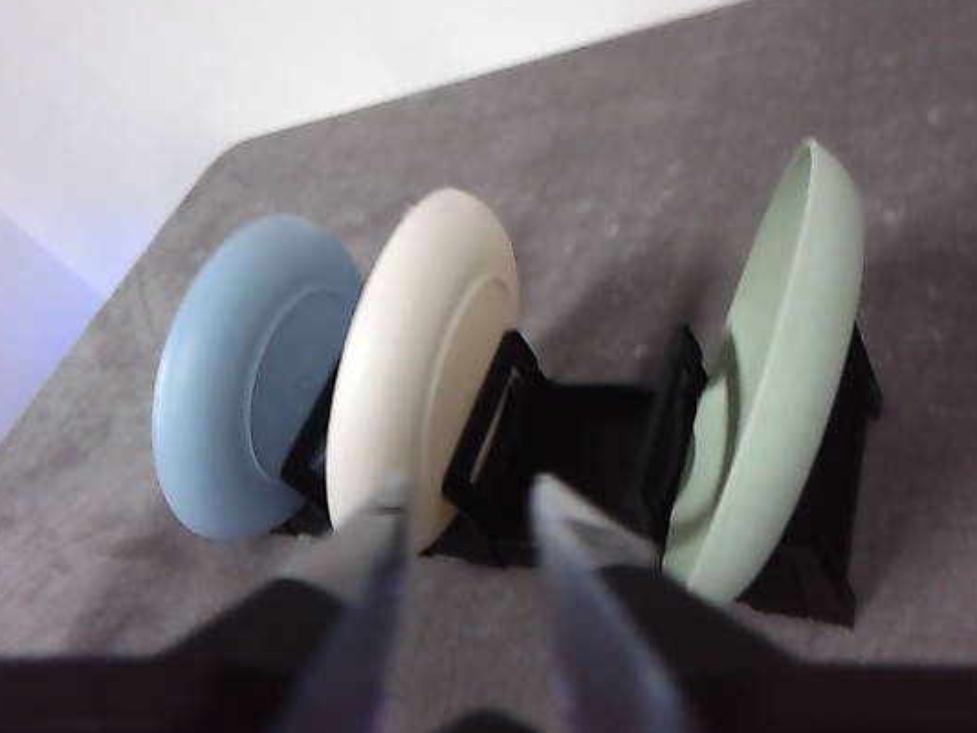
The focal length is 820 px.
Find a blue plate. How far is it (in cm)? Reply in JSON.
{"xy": [261, 325], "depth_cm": 47.6}
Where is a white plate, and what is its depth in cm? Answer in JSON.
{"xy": [440, 297], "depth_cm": 36.7}
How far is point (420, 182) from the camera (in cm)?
78.1
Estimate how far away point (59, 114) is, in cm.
115.5
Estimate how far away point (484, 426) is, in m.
0.446
